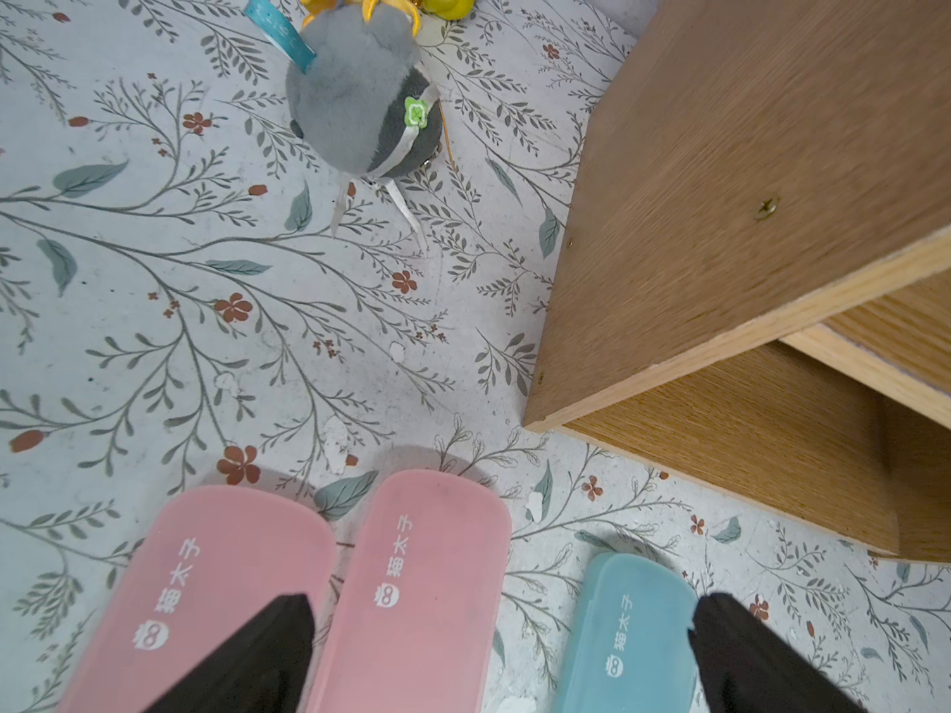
Prompt: How far ahead of the fingertips is the grey plush toy at (362, 99), measured along the gripper's pointing direction in millimetres? Answer in a sentence.
Response: Measured along the approach axis, the fingertips are short of the grey plush toy at (362, 99) by 178 mm.

Prompt: Give me the in-plane correction for aiming the gripper at the grey plush toy at (362, 99). Use millimetres. Answer in a sentence.
Response: Pointing the fingers straight at the grey plush toy at (362, 99) calls for a shift of 73 mm left and 107 mm up.

